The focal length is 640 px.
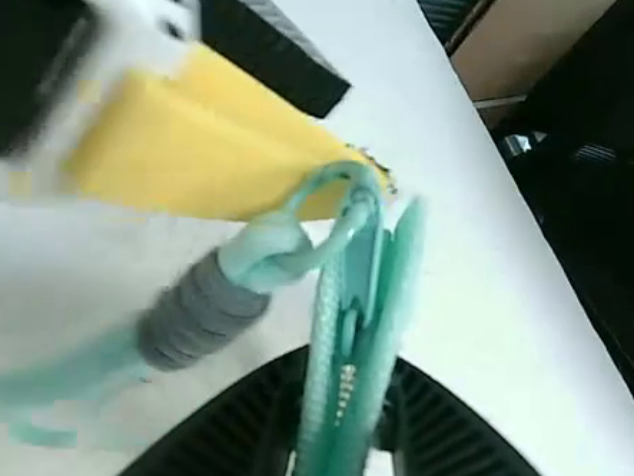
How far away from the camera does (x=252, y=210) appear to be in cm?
13.9

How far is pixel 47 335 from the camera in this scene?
0.277 metres

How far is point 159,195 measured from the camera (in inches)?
4.78

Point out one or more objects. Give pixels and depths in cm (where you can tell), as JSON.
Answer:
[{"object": "short grey cylinder", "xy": [196, 313]}, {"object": "doubled strip", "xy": [352, 308], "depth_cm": 12.4}]

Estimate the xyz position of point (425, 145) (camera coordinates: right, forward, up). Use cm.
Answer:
(7.5, 44.5, 6.4)

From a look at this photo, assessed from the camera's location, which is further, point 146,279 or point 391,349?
point 146,279

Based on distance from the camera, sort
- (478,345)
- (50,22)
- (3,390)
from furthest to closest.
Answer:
(478,345) → (3,390) → (50,22)

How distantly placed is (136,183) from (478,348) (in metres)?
0.313

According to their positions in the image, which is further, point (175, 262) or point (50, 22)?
point (175, 262)

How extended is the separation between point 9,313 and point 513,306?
0.297 m

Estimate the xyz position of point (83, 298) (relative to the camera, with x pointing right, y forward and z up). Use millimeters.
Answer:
(-101, 290, -26)

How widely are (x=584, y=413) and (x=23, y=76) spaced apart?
40.9cm

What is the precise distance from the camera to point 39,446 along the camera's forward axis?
257 mm

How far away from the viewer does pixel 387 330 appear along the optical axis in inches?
4.78

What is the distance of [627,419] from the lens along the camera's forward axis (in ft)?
1.425

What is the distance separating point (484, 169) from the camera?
468 millimetres

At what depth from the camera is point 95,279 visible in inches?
11.62

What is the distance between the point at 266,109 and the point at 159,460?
2.70 inches
